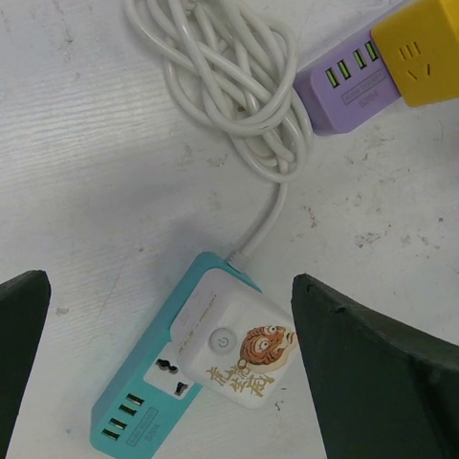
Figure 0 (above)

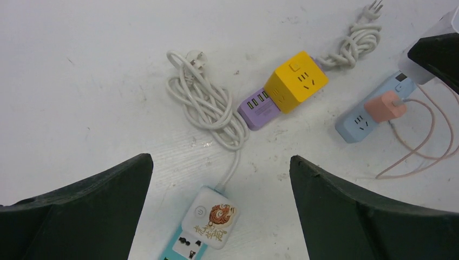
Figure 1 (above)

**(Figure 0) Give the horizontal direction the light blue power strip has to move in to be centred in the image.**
Right

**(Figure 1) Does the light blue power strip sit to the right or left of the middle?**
Right

